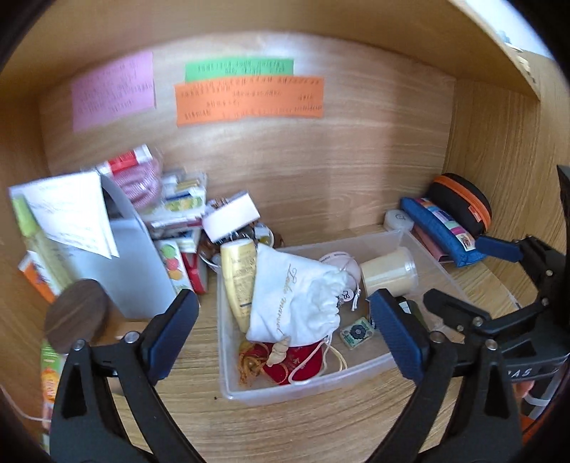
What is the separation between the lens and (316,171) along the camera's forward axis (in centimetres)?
34.2

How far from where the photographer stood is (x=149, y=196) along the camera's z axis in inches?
8.04

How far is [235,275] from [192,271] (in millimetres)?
75

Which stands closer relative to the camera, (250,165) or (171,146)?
(171,146)

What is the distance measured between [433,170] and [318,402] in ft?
1.593

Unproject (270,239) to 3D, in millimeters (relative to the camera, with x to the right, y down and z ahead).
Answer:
(-20, 12, 307)

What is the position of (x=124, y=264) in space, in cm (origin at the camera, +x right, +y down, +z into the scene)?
(-18.3, 3.9, 19.8)

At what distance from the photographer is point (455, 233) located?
295 mm

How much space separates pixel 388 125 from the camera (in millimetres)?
322

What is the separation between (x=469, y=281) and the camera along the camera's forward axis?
282mm

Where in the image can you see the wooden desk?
(285, 427)

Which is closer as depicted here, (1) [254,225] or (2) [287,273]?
(2) [287,273]

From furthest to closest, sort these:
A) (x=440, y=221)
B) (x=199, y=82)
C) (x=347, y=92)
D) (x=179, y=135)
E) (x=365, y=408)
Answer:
(x=440, y=221), (x=347, y=92), (x=179, y=135), (x=199, y=82), (x=365, y=408)

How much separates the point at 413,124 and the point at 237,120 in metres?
0.319

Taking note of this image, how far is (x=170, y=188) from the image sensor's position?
0.776 ft

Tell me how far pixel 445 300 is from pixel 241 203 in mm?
234

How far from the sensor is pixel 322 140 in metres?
0.315

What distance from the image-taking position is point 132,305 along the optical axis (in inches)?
9.03
